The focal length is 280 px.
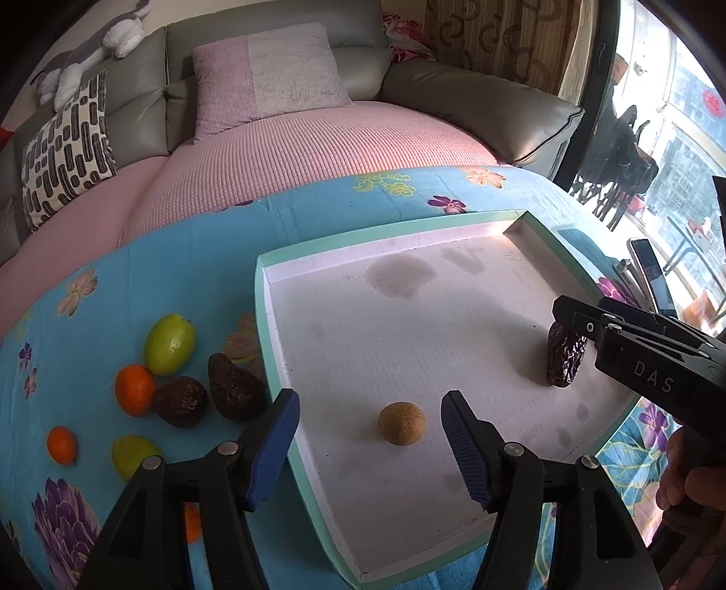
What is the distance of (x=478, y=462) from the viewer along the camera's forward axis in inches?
2.86

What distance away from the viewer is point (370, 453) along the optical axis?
0.153m

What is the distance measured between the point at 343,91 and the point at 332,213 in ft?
1.780

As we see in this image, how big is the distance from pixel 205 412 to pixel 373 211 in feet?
0.825

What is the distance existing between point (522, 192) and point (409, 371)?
35.9cm

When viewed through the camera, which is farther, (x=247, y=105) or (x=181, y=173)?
(x=247, y=105)

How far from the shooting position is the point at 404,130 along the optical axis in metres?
0.447

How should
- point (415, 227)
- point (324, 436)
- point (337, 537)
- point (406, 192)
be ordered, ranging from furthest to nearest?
point (406, 192)
point (415, 227)
point (324, 436)
point (337, 537)

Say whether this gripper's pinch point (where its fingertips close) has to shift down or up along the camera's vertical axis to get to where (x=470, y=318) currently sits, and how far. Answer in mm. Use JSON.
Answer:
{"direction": "up", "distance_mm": 36}

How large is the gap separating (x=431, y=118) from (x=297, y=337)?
62.7 cm

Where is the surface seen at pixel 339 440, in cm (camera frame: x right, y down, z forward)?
(-1.7, 7.2, 15.7)

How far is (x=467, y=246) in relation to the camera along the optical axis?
10.37 inches

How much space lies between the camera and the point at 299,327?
0.657 feet

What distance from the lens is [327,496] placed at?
0.137 m

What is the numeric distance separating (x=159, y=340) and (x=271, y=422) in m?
0.138

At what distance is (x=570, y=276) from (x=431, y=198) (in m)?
0.188

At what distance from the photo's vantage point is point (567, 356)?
0.550 feet

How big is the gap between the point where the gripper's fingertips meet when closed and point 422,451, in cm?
6.1

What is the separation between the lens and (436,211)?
0.295 meters

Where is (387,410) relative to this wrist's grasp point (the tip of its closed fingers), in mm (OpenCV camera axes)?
(11, 16, 20)

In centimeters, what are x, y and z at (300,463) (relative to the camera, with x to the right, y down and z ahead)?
(-3.4, 7.2, 12.4)

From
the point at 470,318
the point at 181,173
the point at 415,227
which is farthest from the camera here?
the point at 181,173

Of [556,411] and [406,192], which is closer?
[556,411]

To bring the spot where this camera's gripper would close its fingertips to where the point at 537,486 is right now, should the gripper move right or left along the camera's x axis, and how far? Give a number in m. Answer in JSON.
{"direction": "right", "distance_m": 0.046}

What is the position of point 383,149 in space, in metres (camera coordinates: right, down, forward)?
(0.025, -0.281, 0.398)

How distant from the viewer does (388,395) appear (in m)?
0.174

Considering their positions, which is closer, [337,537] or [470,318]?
[337,537]
